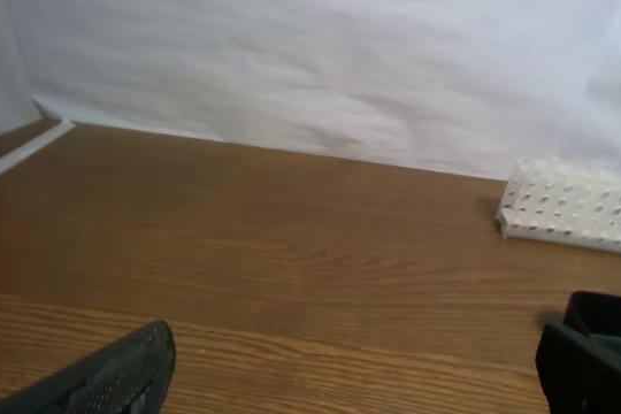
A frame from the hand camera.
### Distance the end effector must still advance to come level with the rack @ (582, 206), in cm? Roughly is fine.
35

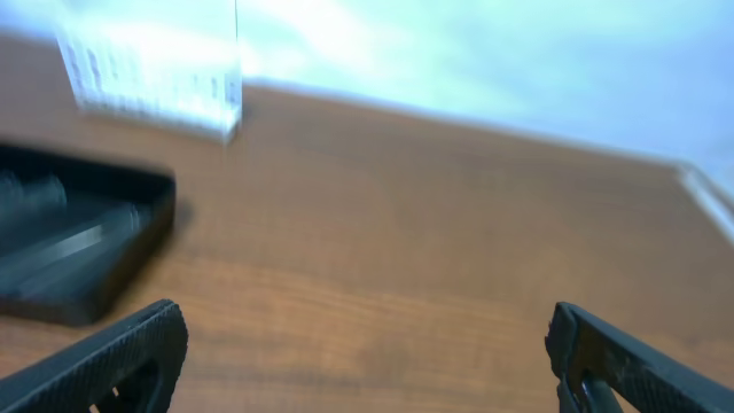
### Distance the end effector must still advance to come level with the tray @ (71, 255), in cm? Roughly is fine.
15

